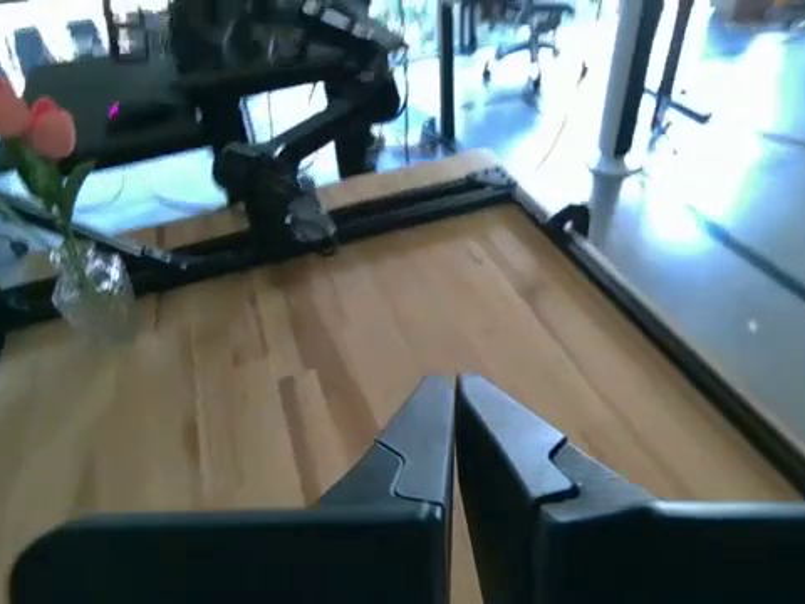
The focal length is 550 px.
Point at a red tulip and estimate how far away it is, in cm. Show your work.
Position in the image: (52, 128)
Edges: (51, 99), (51, 158)
Apparent span = 158 - 99 = 59 px
True span ≈ 4.6 cm
Distance = focal length * true span / apparent span = 550 * 4.6 / 59 = 42.9 cm
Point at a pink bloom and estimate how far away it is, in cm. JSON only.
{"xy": [4, 109], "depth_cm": 40.2}
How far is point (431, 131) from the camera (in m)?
3.01
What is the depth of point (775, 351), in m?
1.72
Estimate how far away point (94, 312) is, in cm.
63.2
